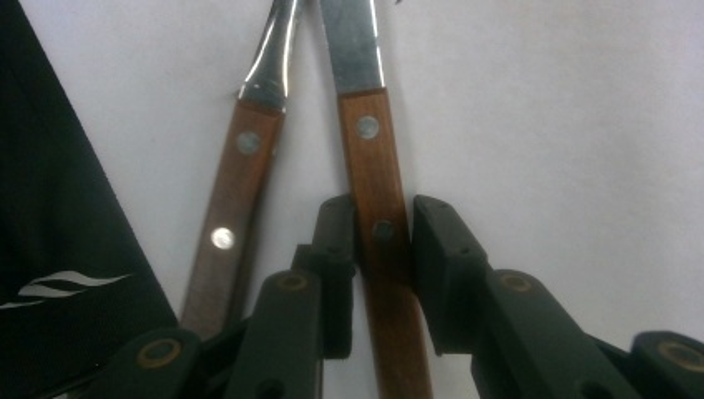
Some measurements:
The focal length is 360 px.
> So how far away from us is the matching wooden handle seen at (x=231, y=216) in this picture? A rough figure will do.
That's 105 mm.
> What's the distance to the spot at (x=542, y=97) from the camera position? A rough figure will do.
About 107 mm.
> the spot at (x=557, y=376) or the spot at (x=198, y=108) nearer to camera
The spot at (x=557, y=376).
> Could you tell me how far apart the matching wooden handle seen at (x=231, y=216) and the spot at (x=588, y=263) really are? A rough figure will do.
113 mm or so.
